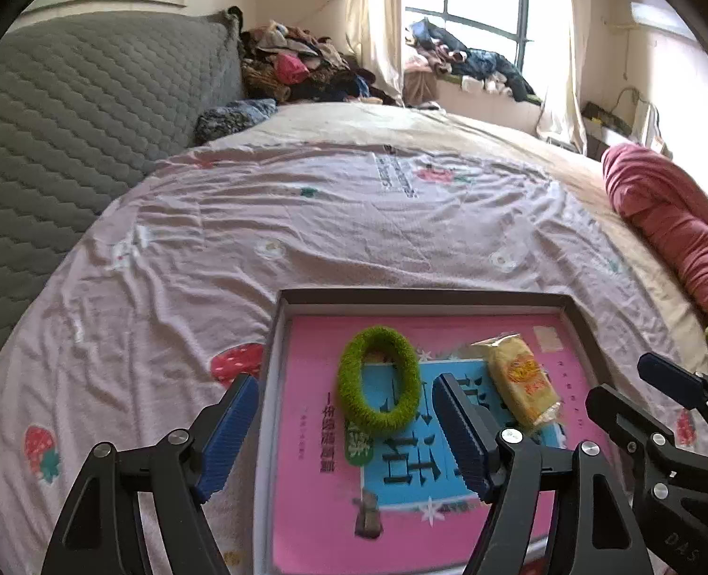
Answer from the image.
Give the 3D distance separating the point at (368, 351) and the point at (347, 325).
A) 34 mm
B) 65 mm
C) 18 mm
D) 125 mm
A)
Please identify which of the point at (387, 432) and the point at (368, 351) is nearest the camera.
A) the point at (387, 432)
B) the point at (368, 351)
A)
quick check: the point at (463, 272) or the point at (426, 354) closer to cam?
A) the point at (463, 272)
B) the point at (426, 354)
B)
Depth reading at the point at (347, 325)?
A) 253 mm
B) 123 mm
A)
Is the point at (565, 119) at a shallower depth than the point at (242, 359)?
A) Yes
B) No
B)
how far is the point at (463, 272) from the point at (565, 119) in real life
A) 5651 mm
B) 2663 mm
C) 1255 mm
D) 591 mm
B)
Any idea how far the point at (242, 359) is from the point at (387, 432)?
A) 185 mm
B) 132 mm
B)
